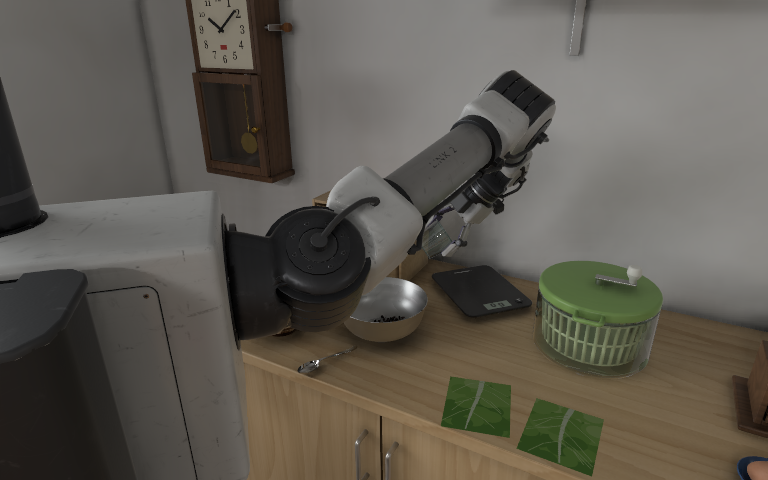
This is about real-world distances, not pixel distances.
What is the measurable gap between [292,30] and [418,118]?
1.439 ft

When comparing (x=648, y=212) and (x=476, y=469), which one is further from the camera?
(x=648, y=212)

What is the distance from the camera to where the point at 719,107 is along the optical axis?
0.972 metres

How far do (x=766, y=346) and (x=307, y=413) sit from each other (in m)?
0.829

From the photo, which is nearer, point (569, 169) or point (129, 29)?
point (569, 169)

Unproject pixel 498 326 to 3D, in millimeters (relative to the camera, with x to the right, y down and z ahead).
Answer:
(248, 187, 1089)

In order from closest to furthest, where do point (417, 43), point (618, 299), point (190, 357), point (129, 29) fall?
point (190, 357)
point (618, 299)
point (417, 43)
point (129, 29)

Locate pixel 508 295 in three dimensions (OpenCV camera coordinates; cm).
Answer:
(29.2, 13.0, 117.6)

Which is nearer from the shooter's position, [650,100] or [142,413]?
[142,413]

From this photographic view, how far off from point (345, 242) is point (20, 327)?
0.866ft

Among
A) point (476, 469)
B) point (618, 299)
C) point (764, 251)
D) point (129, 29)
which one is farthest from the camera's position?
point (129, 29)

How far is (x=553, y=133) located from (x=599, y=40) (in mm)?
208

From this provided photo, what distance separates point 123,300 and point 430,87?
1.031 m

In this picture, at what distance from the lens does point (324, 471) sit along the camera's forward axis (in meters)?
1.055

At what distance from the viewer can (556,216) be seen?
1.202m

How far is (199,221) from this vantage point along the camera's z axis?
0.394 m

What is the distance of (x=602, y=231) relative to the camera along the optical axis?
1.162m

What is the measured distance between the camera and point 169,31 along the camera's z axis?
1.598 metres

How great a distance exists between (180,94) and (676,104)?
1.445 m

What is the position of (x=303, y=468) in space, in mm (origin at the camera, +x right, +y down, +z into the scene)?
(-174, 495, 1089)

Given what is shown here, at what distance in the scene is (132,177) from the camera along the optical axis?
1.710 m

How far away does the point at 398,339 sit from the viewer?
1.048 metres

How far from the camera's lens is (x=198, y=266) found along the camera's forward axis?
0.354m
